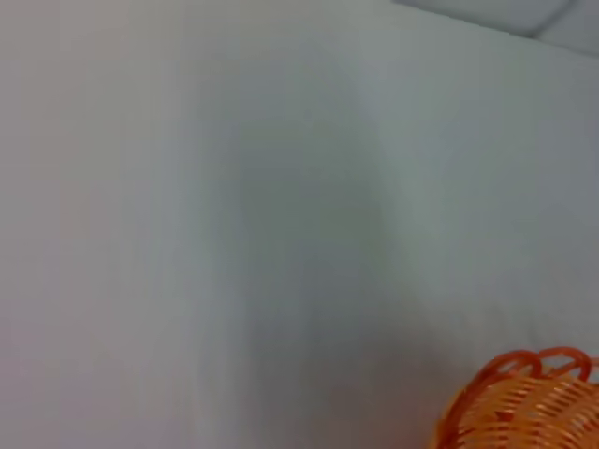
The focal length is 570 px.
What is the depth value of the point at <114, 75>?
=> Maybe 289 mm.
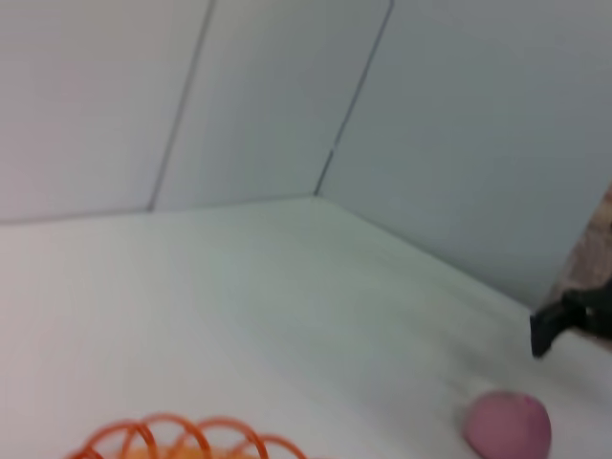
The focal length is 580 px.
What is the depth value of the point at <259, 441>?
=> Maybe 359 mm.
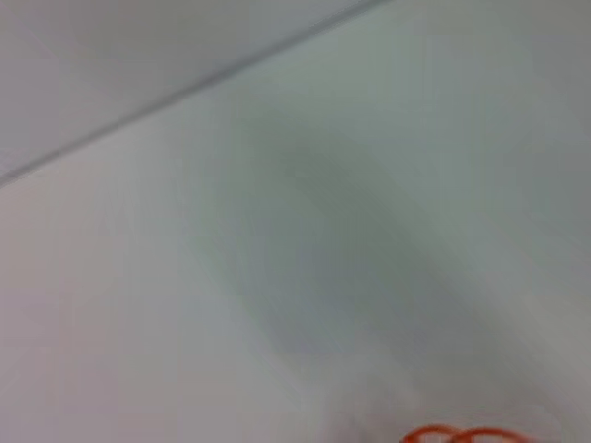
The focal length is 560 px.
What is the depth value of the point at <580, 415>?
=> Maybe 350 mm.
